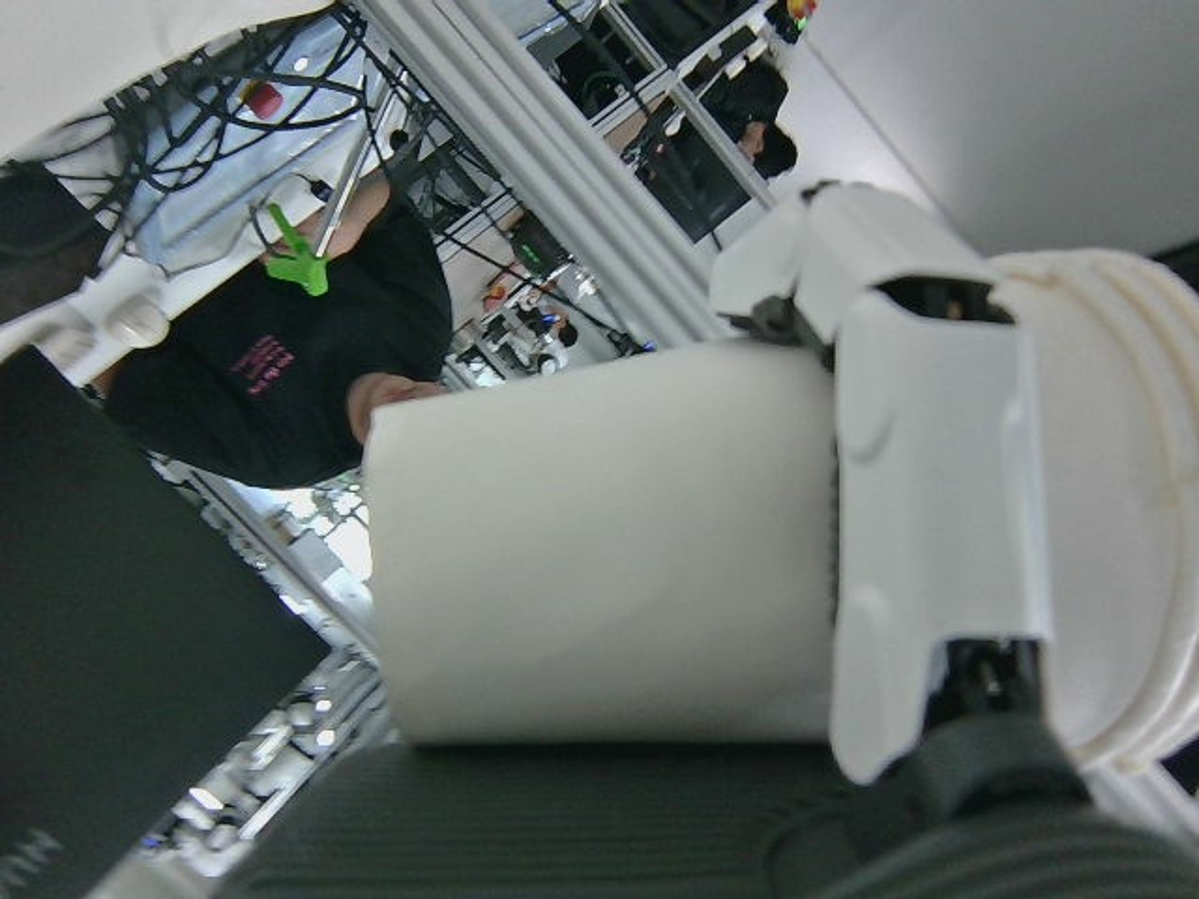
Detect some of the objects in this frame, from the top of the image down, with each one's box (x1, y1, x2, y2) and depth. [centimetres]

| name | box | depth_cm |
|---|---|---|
| red plastic object | [244, 82, 283, 120] | 70.5 |
| green plastic clamp | [266, 202, 328, 296] | 103.7 |
| black flat panel | [0, 350, 328, 899] | 60.2 |

